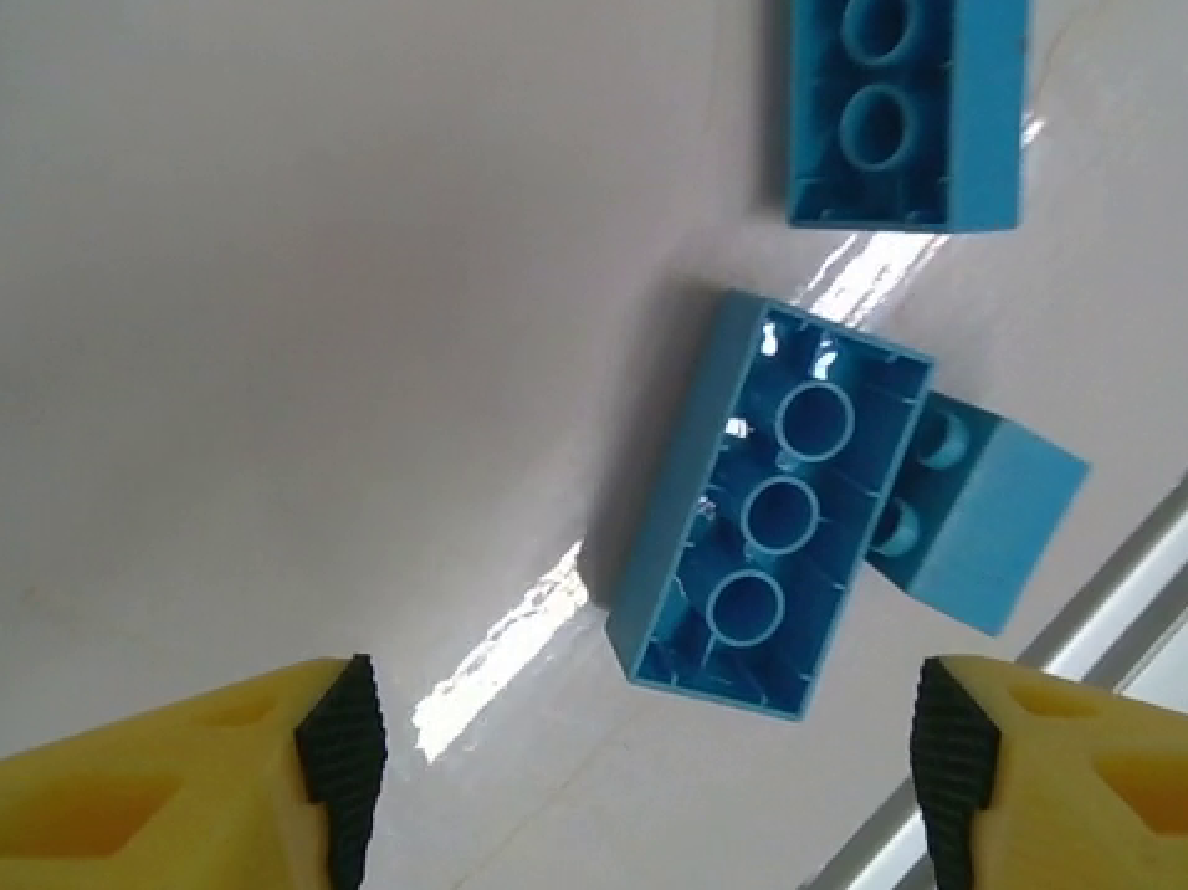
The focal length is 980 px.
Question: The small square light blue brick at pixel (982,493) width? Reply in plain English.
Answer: The small square light blue brick at pixel (982,493) is roughly 0.025 m across.

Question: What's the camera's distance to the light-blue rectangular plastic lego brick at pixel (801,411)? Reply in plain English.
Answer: The picture puts the light-blue rectangular plastic lego brick at pixel (801,411) at a depth of 0.161 m.

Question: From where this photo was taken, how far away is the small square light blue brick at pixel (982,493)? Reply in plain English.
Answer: The small square light blue brick at pixel (982,493) has a depth from the camera of 0.151 m.

